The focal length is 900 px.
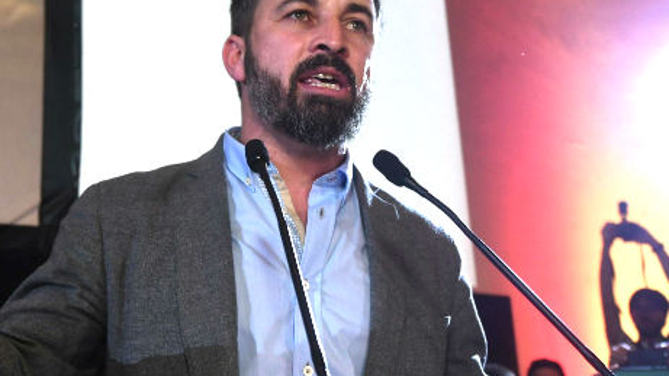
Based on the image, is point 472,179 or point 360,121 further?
point 472,179

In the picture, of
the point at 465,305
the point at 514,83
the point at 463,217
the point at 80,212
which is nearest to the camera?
the point at 80,212

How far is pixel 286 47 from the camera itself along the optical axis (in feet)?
5.47

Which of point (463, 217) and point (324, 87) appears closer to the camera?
point (324, 87)

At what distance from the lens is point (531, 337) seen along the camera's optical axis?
2991mm

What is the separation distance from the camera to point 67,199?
1.76 meters

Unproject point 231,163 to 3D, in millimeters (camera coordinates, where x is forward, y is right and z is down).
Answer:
(1584, -182, -43)

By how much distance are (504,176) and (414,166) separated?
0.66 metres

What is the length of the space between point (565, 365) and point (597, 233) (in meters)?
0.54

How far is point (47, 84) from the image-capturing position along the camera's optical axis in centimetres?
181

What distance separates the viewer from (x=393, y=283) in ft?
4.99

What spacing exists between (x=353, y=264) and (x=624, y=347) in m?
1.45

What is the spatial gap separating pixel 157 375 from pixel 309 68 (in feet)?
2.08

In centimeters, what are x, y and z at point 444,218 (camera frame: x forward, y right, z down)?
(236, 28, 8)

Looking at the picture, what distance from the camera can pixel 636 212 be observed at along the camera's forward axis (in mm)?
3454

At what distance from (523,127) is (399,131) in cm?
85

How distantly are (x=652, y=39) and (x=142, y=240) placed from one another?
112 inches

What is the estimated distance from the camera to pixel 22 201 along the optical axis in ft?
5.71

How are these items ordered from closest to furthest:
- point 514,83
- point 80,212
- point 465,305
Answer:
point 80,212 → point 465,305 → point 514,83

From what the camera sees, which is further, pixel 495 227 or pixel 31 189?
pixel 495 227

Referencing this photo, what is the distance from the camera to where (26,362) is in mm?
1121

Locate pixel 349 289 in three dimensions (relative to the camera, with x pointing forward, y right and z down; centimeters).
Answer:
(152, 2, 17)

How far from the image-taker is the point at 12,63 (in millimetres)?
1786
